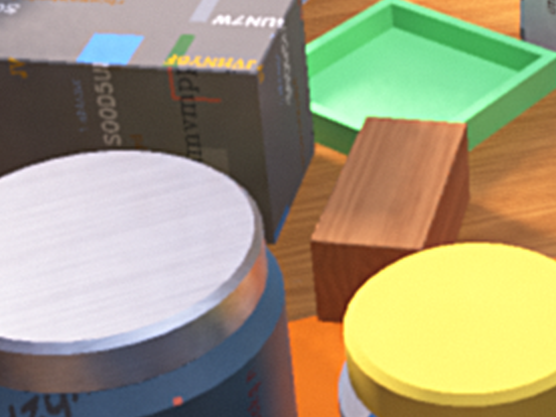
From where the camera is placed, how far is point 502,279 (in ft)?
1.383

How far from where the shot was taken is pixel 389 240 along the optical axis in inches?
24.30

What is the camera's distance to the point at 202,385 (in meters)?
0.416

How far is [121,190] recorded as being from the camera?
45.2 centimetres

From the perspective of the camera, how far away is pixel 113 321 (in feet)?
1.337

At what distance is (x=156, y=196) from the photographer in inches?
17.64

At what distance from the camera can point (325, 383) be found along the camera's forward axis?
614mm
